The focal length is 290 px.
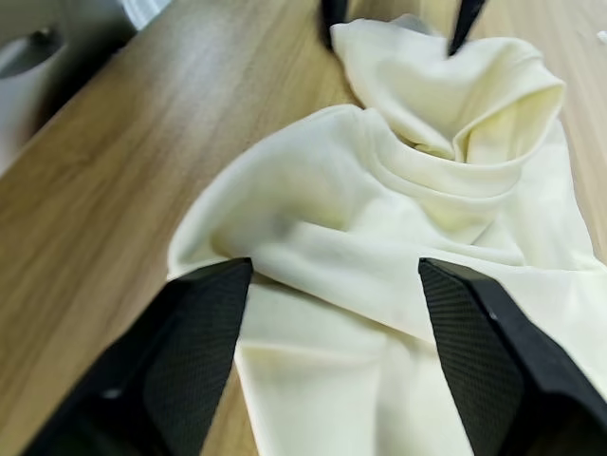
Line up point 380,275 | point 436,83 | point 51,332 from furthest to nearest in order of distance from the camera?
point 436,83, point 380,275, point 51,332

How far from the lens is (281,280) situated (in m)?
0.106

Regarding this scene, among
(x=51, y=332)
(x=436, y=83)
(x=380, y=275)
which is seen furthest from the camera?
(x=436, y=83)

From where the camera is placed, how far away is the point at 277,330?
0.099 metres

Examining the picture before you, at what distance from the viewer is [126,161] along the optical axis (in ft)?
0.378

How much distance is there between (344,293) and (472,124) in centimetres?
14.0

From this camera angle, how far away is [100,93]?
0.396 ft

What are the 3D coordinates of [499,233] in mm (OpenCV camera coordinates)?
(110, -6, 169)

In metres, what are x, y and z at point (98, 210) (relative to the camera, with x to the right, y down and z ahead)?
(-0.077, -0.012, 0.104)

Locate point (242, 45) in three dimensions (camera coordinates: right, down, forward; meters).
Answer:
(-0.040, -0.115, 0.166)

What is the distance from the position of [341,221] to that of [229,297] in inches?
2.50

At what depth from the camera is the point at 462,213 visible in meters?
0.156

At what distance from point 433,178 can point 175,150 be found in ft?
0.408

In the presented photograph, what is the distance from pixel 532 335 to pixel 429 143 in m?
0.145

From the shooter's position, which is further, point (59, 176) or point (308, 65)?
point (308, 65)

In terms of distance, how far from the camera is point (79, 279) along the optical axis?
95 mm

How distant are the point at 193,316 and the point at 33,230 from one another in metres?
0.074

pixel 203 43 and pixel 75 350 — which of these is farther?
pixel 203 43

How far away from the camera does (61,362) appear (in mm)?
86

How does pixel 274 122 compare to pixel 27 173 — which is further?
pixel 274 122

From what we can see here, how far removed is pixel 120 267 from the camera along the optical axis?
0.101m

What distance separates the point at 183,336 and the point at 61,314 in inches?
2.31

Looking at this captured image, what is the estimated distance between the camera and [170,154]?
0.124 meters
